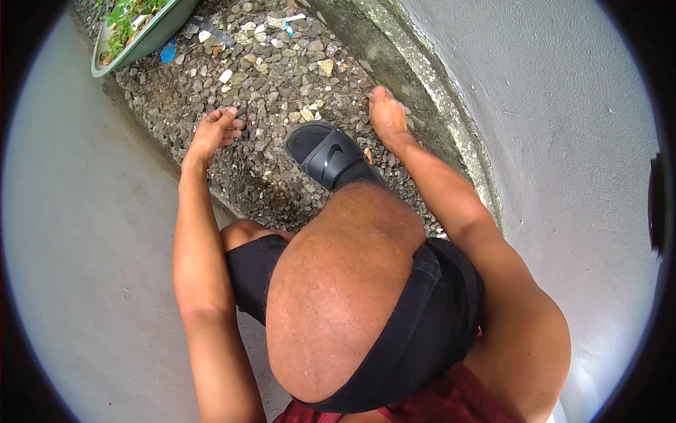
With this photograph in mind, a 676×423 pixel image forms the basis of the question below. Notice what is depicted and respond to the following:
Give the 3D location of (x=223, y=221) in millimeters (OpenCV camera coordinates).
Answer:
(-257, 33, 458)

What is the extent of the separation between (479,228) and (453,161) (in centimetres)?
17.4

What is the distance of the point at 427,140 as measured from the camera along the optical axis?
0.42m

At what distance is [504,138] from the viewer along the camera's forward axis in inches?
8.26

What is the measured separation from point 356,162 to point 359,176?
0.03 meters

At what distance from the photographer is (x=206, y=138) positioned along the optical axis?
0.29 metres

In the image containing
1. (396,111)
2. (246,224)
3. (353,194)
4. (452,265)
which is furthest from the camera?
(396,111)

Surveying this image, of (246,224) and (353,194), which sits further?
(246,224)

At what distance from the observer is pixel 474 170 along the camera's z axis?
0.33 meters

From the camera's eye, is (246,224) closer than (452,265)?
No

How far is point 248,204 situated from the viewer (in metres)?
0.52

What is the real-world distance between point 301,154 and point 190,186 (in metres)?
0.24

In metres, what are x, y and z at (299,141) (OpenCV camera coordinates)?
(-0.071, -0.139, 0.438)

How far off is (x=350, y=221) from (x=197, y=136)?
0.30 m

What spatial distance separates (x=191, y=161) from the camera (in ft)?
0.91

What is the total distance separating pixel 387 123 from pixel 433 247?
0.971ft

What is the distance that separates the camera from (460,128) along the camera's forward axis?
293mm

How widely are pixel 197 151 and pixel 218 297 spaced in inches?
8.63

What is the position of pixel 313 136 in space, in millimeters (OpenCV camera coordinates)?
(-40, -146, 431)

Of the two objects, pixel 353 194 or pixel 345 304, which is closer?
pixel 345 304

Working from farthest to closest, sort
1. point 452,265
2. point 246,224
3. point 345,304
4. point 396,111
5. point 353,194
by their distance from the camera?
point 396,111 > point 246,224 > point 353,194 > point 452,265 > point 345,304

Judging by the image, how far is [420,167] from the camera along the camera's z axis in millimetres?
352

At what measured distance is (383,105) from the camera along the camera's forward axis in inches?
14.88
